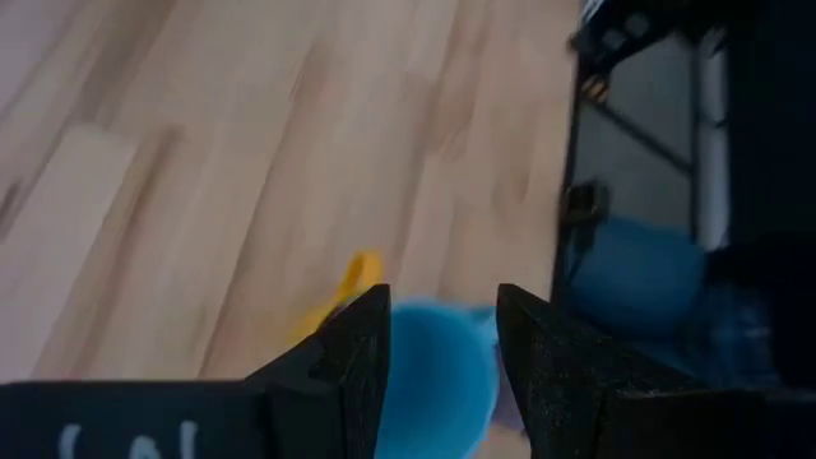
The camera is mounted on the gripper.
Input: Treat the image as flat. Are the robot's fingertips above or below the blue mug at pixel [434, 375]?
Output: In the image, the robot's fingertips are above the blue mug at pixel [434, 375].
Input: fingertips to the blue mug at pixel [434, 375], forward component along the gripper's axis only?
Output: About 9.2 centimetres, forward only.
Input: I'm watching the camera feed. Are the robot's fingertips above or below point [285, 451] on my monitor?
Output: The robot's fingertips appear above point [285, 451] in the photo.
